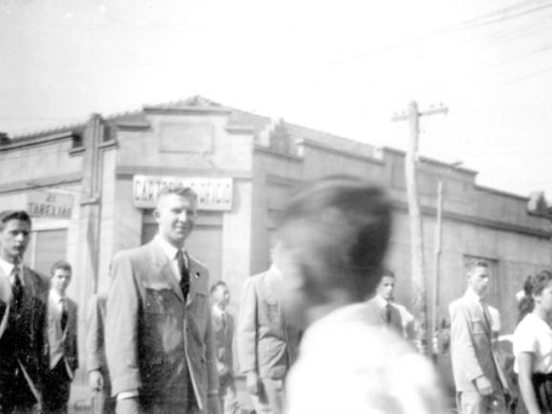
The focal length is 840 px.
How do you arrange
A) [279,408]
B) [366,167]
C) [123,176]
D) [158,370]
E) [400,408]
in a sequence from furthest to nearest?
1. [366,167]
2. [123,176]
3. [279,408]
4. [158,370]
5. [400,408]

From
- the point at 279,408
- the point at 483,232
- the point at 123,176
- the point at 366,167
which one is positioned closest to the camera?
the point at 279,408

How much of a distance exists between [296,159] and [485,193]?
8.38 m

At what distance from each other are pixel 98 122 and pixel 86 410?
783 cm

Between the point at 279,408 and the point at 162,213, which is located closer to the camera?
the point at 162,213

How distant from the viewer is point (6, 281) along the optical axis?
4.65m

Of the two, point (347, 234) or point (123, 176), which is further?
point (123, 176)

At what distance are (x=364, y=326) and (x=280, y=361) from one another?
170 inches

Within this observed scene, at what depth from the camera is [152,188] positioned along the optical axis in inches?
660

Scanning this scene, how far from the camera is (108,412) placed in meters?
6.35

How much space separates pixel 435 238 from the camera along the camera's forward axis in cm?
2219

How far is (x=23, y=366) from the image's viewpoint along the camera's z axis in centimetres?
452

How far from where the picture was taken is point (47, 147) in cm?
1842

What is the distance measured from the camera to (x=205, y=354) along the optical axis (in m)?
4.08

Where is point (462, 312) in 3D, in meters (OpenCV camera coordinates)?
(1.42, 0.81, 6.42)

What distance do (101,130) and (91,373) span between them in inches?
494

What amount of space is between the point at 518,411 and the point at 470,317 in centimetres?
135

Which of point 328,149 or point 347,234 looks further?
point 328,149

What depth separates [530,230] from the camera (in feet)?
84.2

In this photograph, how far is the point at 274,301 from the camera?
5.91 m

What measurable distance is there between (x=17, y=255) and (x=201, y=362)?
1449 millimetres

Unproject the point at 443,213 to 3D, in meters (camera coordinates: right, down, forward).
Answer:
(4.51, 0.18, 22.69)

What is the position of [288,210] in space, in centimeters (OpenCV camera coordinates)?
(3, 1, 167)
